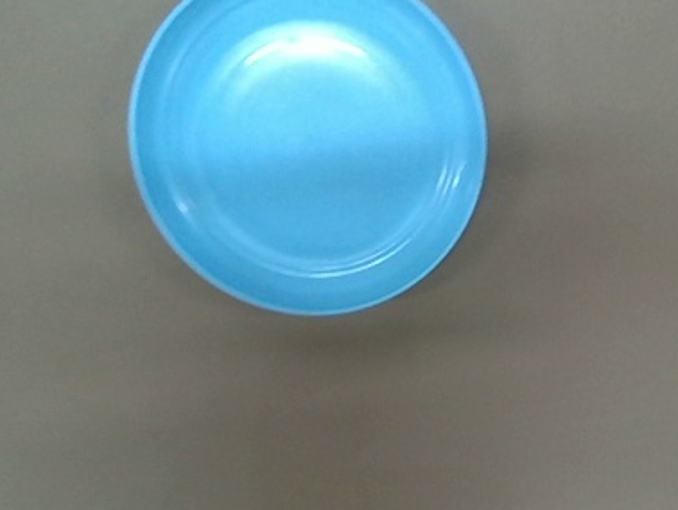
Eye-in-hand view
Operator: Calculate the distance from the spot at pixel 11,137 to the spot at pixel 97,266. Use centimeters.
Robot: 8.6 cm
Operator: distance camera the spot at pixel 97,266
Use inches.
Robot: 17.7 in
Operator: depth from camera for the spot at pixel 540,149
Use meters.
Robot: 0.421 m
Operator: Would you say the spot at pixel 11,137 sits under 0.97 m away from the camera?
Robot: yes
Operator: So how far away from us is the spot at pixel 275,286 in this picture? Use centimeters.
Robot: 43.5 cm
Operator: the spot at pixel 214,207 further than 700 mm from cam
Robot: no
